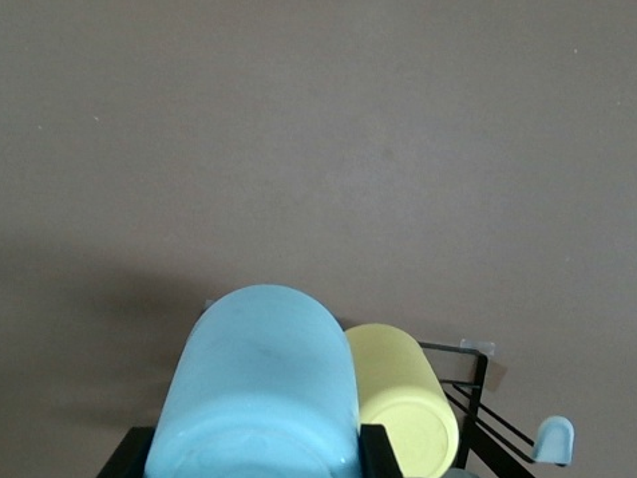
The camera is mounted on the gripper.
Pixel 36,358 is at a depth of 374 mm.
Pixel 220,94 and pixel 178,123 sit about 38 mm from each other.
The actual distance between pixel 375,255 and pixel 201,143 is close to 160 mm.
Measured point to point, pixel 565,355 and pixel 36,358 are 430 mm apart.
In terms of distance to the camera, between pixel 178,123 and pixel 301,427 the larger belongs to pixel 178,123.
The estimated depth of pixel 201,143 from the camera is 386 mm.
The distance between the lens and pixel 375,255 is 416 mm.
